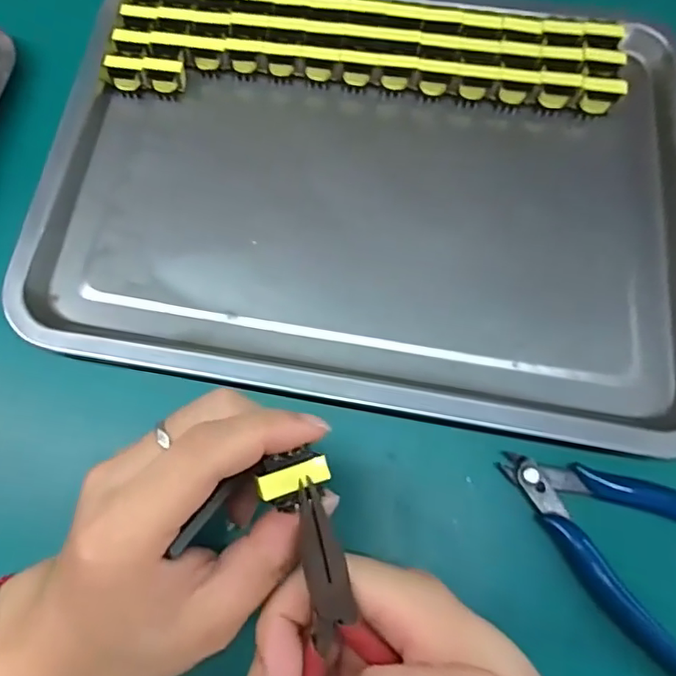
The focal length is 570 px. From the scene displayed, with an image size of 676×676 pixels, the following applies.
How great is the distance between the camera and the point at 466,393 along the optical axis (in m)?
0.321

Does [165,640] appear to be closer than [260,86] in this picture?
Yes

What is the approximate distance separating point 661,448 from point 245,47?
0.318m

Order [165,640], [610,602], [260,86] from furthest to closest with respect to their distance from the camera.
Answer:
[260,86], [610,602], [165,640]

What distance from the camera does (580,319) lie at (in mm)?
327

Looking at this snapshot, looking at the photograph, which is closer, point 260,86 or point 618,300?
point 618,300

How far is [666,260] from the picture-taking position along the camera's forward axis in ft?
1.118

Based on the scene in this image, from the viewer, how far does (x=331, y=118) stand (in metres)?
0.370

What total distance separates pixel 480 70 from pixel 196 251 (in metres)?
0.206

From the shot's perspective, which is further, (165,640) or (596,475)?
(596,475)

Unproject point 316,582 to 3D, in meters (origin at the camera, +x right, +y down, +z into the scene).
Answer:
(-0.009, 0.080, 0.203)

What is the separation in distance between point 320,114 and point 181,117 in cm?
9.2

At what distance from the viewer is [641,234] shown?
1.124 ft

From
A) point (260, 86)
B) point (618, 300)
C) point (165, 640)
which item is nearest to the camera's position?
point (165, 640)

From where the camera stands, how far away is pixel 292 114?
1.191 feet

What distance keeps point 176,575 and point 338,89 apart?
303mm

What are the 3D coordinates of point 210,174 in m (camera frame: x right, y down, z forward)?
(-0.081, -0.104, 0.345)

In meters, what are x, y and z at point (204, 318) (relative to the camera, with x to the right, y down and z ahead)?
(-0.078, -0.012, 0.321)

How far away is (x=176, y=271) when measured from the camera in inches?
12.93

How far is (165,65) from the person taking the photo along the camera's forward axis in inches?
13.13

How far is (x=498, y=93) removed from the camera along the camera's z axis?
14.27 inches

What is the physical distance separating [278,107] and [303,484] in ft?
0.859

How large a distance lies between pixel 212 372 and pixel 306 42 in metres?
0.222
